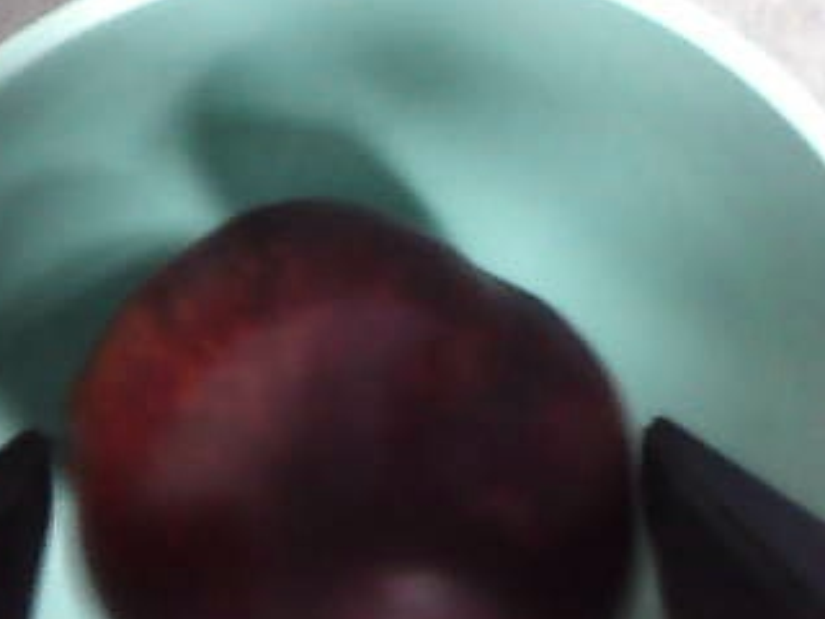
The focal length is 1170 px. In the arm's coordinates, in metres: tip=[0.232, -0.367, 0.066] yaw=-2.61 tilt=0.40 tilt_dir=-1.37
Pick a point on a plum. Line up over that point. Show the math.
Plum: pixel (357, 527)
Going straight down, the gripper lands at: (361, 457)
Gap right in the image ≈ -0.004 m
Gap up in the image ≈ 0.001 m
Image right, in the arm's axes = (cos(yaw), sin(yaw)) = (cos(-2.61), sin(-2.61)) = (-0.862, -0.507)
Image up, in the arm's axes = (-sin(yaw), cos(yaw)) = (0.507, -0.862)
Move = gap right · image right + gap up · image up = -0.004 · (-0.862, -0.507) + 0.001 · (0.507, -0.862) = (0.004, 0.001) m
Target = tip + move = (0.232, -0.367) + (0.004, 0.001) = (0.236, -0.366) m
Distance to move = √(0.004² + 0.001²) = 0.004 m
Lined up before moving (within 0.02 m)? 0.004 < 0.02, so yes
